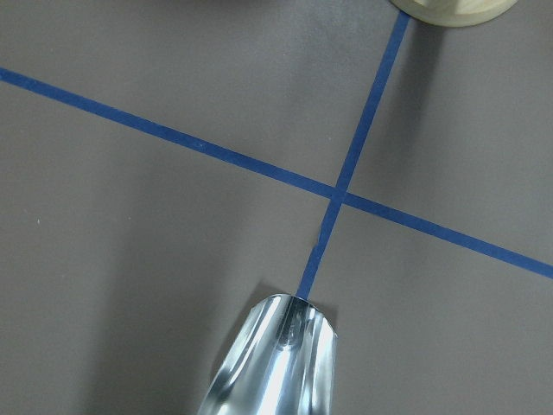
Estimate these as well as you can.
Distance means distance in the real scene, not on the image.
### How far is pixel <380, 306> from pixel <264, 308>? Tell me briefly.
approx 9.5 centimetres

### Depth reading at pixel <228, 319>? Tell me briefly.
32.3 centimetres, roughly.

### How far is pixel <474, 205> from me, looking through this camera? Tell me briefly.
Looks like 32.5 centimetres.

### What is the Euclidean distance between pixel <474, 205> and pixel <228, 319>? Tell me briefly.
Around 22.1 centimetres, point to point.

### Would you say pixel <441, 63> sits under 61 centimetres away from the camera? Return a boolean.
True

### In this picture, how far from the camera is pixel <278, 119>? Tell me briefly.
Close to 32.2 centimetres.

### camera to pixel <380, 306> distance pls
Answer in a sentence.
It's roughly 32.5 centimetres from the lens.

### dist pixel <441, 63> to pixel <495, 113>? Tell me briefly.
Approximately 6.0 centimetres.

